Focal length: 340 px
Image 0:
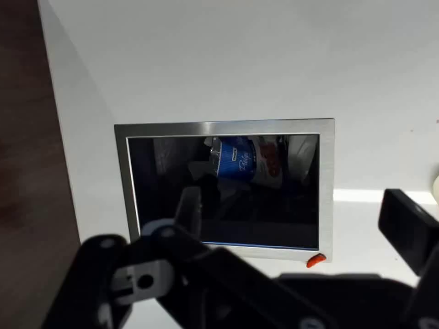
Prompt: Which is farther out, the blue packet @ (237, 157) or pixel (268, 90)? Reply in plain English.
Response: Farther: the blue packet @ (237, 157)

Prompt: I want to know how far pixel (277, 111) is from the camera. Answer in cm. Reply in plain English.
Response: I'd estimate 40.2 centimeters.

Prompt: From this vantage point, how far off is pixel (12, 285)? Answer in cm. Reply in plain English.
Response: It's roughly 43.0 centimeters from the lens.

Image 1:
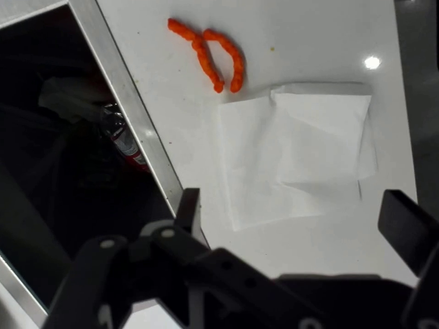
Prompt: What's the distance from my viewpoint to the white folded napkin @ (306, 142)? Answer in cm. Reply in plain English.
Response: I'd say 28.3 centimeters.

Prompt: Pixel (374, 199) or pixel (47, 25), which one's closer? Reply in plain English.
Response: Looks like pixel (47, 25).

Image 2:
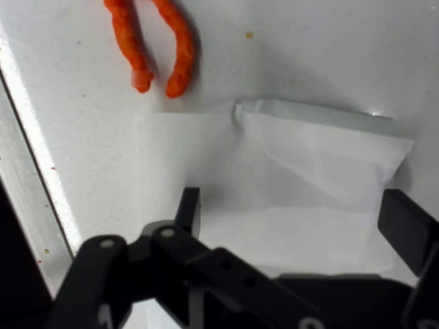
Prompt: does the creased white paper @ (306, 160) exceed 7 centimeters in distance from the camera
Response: yes

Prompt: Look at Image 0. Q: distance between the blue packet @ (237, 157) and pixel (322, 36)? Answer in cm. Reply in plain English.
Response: Estimated: 33.3 centimeters.

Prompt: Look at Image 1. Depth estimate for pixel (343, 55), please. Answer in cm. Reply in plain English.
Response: The camera is 26.0 centimeters from pixel (343, 55).

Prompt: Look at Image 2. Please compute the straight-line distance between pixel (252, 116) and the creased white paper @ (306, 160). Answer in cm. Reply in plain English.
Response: About 3.5 centimeters, straight-line.

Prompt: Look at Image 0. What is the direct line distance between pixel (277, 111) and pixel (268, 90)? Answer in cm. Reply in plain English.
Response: Somewhere around 2.6 centimeters.

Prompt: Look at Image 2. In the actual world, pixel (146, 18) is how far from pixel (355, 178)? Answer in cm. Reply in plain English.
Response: approx 12.2 centimeters

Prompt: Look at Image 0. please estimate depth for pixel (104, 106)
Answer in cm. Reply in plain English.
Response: Pixel (104, 106) sits about 46.4 centimeters away.

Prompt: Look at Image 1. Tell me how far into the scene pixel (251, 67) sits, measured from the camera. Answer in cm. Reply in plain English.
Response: I'd say 25.8 centimeters.

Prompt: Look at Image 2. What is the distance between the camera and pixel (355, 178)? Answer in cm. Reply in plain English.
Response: It's roughly 16.6 centimeters from the lens.

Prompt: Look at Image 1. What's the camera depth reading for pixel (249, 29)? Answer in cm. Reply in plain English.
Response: The depth is 24.6 centimeters.

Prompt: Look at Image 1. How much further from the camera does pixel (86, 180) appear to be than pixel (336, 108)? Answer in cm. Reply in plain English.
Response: Depth difference is 37.4 centimeters.

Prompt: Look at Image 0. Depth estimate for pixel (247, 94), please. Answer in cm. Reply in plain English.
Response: Estimated at 40.6 centimeters.

